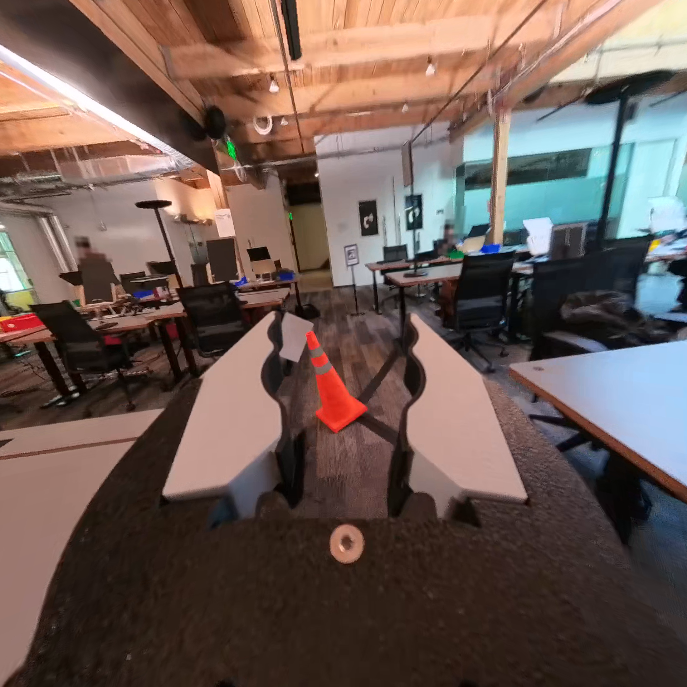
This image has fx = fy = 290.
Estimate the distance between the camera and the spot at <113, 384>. roughly 324 cm
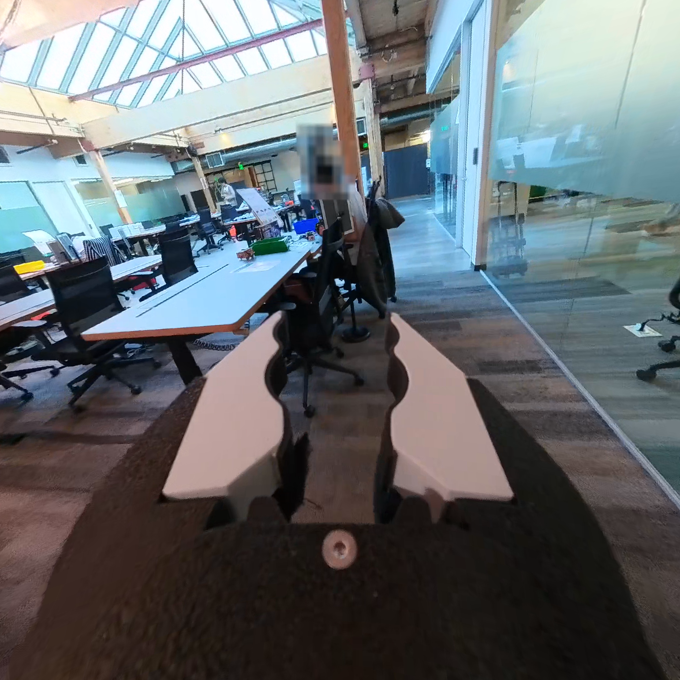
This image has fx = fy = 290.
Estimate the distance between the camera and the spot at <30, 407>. roughly 232 cm
